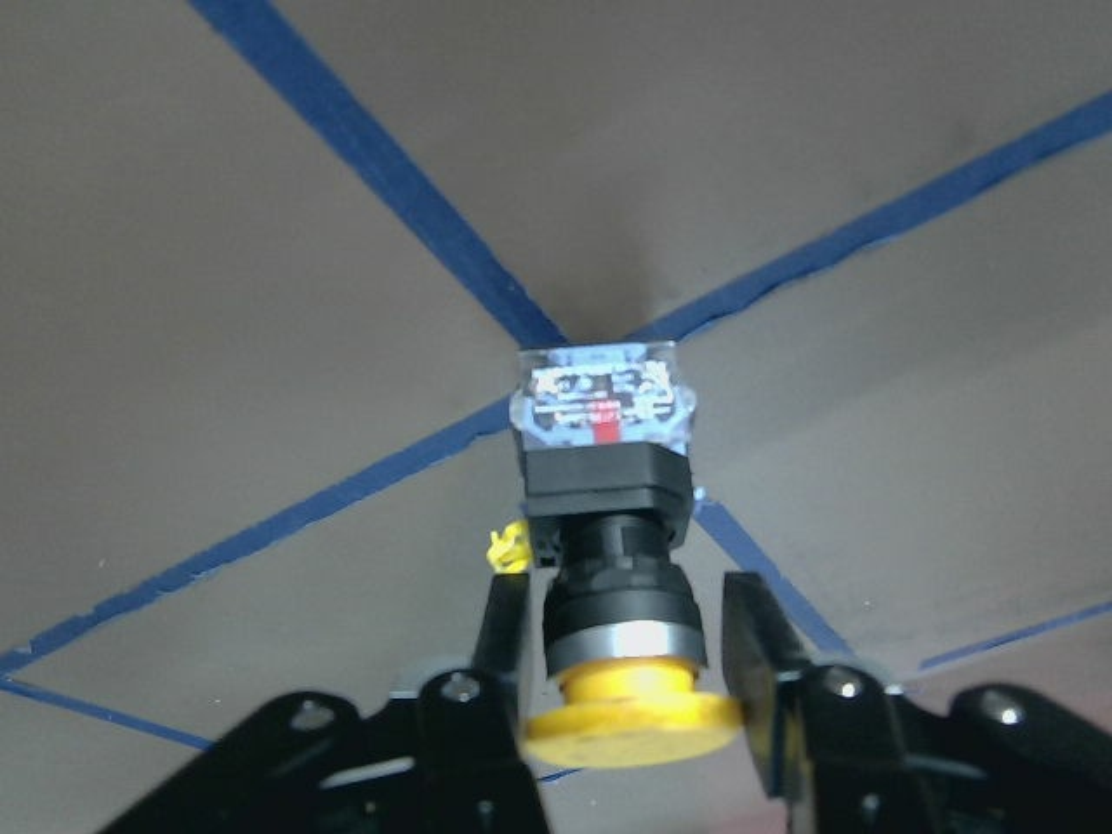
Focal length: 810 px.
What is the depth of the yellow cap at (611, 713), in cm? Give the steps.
Real size: about 3.3 cm
Endpoints: (538, 716), (739, 708)
Size in pixels = sqrt((739 - 538)^2 + (716 - 708)^2) = 201 px
Depth = focal length * real size / size in pixels = 810 * 3.3 / 201 = 13.3 cm
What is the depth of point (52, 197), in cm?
14.5
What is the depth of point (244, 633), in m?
0.269
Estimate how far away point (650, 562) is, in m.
0.144
